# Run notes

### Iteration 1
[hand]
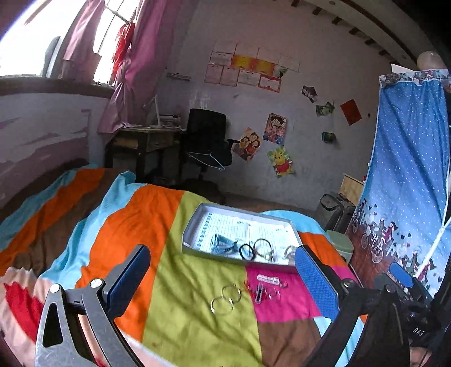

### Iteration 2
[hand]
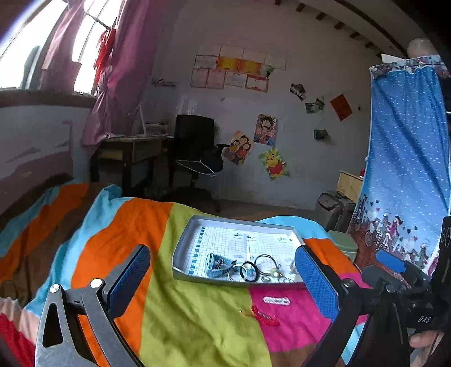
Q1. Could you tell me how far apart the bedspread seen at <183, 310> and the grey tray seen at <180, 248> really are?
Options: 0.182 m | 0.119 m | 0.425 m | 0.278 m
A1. 0.182 m

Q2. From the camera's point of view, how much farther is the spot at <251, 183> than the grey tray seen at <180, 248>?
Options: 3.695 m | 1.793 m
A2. 1.793 m

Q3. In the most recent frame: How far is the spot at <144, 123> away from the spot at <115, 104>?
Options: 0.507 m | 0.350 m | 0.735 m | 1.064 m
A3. 0.350 m

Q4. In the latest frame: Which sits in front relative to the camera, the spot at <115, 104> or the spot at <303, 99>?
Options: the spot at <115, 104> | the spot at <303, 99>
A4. the spot at <115, 104>

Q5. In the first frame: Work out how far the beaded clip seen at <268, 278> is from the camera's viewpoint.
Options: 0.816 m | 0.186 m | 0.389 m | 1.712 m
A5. 0.389 m

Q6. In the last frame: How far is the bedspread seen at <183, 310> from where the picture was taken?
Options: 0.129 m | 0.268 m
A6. 0.268 m

